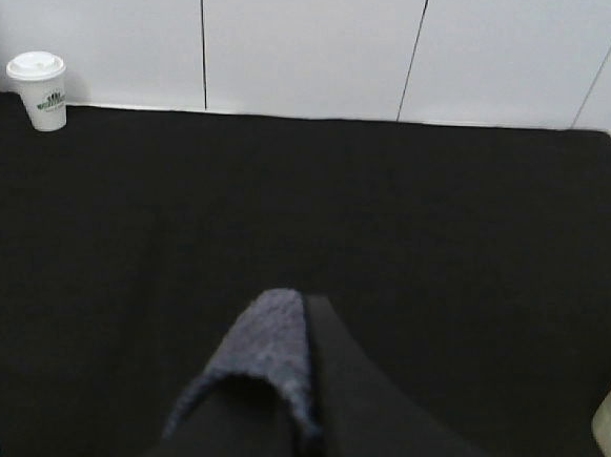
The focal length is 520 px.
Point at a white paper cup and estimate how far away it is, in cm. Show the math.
Pixel: (41, 89)
Opposite edges: (35, 51), (37, 129)
Apparent size = √((37 − 35)² + (129 − 51)²) = 78 px
True size ≈ 13.8 cm
Distance = focal length × true size / apparent size = 520 × 13.8 / 78 = 92.0 cm
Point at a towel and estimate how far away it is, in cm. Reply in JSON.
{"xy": [268, 349], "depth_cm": 9.2}
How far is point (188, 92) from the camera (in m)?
1.055
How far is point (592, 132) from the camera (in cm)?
111.2
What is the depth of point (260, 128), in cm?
102.9
